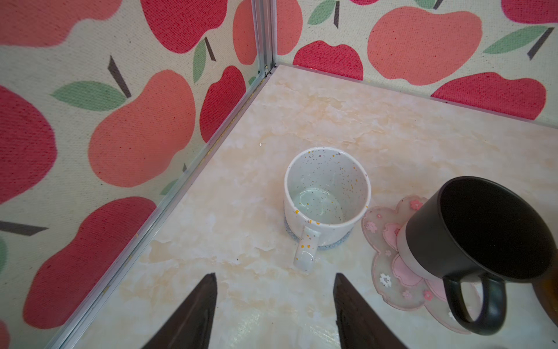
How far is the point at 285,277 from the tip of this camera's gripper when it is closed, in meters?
0.176

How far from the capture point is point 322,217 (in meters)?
0.274

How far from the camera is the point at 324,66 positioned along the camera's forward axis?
1.627 ft

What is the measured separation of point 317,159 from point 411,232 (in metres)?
0.133

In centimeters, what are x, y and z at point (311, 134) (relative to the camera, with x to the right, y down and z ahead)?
(7.0, -6.4, 37.4)

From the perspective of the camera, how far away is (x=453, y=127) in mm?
366

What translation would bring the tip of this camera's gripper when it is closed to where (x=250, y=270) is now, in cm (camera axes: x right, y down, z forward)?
(-3.0, 7.1, 16.3)

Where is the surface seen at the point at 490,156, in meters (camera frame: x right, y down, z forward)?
(0.365, -0.023, 0.330)

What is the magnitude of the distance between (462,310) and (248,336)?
214 mm

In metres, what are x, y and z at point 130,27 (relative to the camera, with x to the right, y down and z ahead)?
(-0.171, -0.159, 0.232)

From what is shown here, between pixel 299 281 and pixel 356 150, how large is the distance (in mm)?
228

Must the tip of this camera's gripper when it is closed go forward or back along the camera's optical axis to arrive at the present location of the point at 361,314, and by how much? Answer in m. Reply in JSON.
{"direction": "back", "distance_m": 0.028}

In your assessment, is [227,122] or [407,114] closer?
[407,114]

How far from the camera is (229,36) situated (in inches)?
15.62

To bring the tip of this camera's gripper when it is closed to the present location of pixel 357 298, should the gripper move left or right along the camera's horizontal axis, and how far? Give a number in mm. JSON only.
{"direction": "right", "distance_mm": 32}

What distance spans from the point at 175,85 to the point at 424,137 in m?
0.442

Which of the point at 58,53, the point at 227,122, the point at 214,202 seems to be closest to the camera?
the point at 58,53

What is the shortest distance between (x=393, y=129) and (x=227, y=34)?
368mm

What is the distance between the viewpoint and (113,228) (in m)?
0.294

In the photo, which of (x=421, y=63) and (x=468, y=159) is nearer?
(x=468, y=159)

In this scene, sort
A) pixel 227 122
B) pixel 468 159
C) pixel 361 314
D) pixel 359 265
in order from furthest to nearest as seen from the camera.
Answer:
pixel 227 122, pixel 468 159, pixel 359 265, pixel 361 314

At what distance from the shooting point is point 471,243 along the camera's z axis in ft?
0.714

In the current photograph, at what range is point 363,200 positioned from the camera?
20.3 centimetres

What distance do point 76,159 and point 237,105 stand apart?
13.17 inches

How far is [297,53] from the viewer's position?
50.3 centimetres

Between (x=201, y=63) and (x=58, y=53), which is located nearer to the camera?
(x=58, y=53)

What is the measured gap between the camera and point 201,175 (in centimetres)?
33.7
